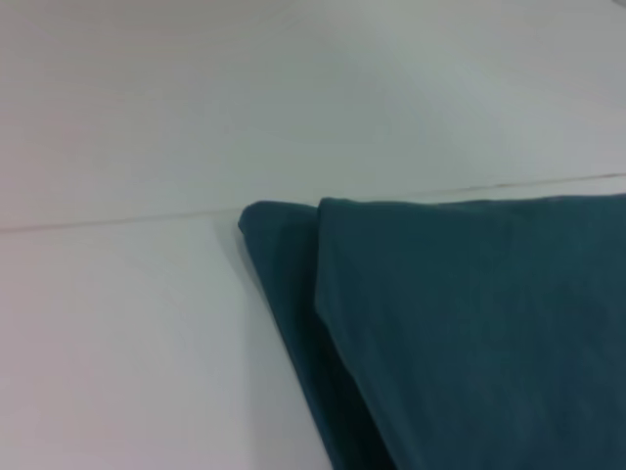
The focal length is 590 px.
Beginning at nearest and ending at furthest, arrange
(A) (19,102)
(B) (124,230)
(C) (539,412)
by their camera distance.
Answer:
1. (C) (539,412)
2. (B) (124,230)
3. (A) (19,102)

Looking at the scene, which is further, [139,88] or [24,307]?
[139,88]

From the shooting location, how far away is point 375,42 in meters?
0.64

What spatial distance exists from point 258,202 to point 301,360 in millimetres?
125

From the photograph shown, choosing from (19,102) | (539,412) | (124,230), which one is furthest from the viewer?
(19,102)

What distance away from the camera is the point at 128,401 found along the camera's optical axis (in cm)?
24.6

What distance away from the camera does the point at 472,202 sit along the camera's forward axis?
0.41m

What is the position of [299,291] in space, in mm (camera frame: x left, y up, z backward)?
(3, -27, -308)

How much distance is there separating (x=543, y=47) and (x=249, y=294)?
583 mm

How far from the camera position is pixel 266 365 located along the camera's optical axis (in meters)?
0.27

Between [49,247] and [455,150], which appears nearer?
[49,247]

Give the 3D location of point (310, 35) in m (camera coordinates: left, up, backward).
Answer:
(-0.004, 0.211, -0.624)

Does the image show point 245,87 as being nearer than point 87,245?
No

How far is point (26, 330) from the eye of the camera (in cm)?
26.6

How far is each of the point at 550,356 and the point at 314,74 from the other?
339mm

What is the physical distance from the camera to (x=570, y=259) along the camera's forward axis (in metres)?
0.37

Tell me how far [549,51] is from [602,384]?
0.54m

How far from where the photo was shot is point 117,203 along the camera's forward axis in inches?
13.66

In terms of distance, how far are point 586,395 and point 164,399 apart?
194 mm

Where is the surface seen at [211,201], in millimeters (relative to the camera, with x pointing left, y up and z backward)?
(58, 23, -363)

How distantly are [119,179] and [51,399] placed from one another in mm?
159

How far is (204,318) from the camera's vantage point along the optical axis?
28.7 centimetres

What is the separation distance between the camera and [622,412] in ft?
0.92
